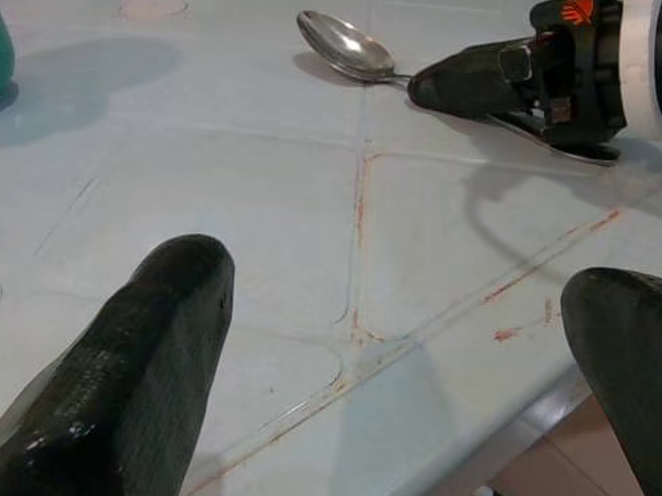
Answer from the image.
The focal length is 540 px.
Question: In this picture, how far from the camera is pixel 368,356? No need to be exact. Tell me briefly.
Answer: 154 mm from the camera.

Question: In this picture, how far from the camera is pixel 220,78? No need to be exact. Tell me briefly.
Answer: 300 mm from the camera.

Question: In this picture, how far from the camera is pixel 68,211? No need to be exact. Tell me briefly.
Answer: 210 mm from the camera.

